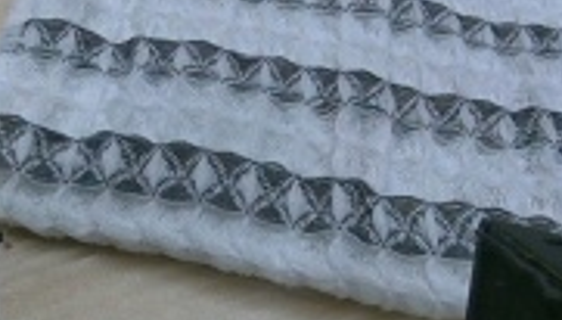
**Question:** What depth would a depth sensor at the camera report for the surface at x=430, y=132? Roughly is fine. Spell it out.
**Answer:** Seven inches

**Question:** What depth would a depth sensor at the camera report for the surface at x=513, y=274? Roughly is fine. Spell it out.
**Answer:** Four inches

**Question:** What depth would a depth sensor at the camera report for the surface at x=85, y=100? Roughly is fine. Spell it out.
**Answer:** Six inches

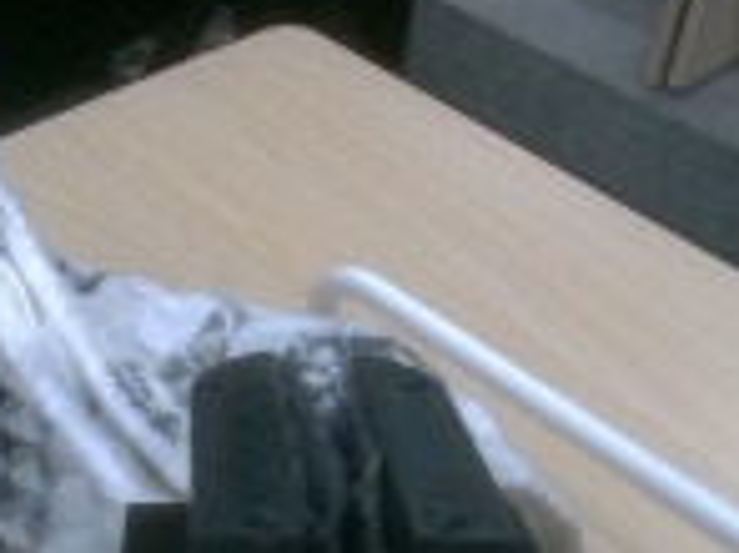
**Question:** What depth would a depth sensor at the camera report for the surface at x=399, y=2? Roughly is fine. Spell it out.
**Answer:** Sixty-five inches

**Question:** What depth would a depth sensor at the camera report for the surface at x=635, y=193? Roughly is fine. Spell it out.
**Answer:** Sixty-eight inches

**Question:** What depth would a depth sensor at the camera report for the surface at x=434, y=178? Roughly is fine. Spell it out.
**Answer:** Twenty-five inches

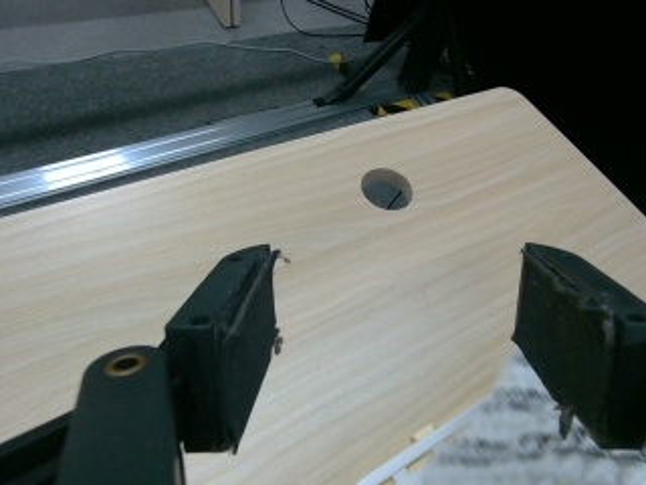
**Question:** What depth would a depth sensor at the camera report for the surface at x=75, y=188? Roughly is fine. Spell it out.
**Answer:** Forty-four inches

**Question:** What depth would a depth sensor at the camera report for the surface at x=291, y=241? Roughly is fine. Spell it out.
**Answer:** Fourteen inches

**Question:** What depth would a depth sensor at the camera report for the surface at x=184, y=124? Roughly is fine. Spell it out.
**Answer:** Fifty-one inches

